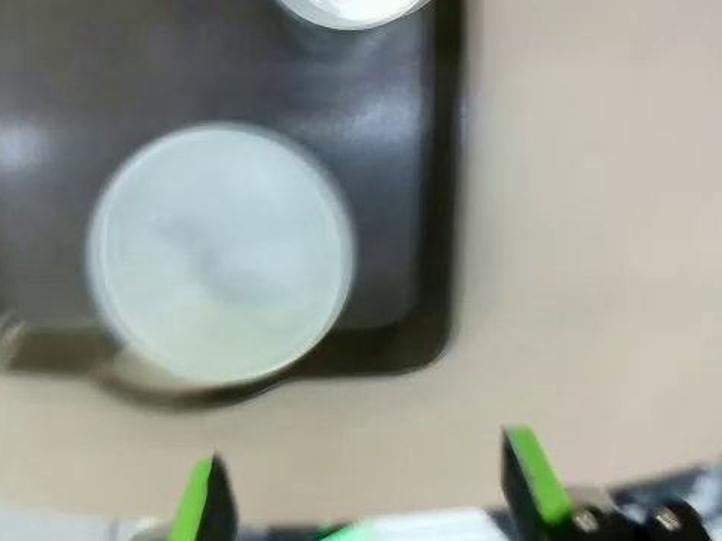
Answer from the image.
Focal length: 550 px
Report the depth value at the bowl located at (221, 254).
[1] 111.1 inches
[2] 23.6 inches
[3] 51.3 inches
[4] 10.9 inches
[4]
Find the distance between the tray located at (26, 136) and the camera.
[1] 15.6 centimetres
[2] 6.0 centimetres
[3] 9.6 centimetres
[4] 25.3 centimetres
[4]
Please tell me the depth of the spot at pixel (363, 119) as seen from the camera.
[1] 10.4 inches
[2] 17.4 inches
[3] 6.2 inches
[1]
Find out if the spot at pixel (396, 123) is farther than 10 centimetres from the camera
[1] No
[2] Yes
[2]
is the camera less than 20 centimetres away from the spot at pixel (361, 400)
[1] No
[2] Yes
[1]
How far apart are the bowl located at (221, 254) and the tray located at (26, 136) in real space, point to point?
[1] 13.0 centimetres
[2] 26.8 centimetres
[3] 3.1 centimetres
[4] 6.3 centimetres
[1]
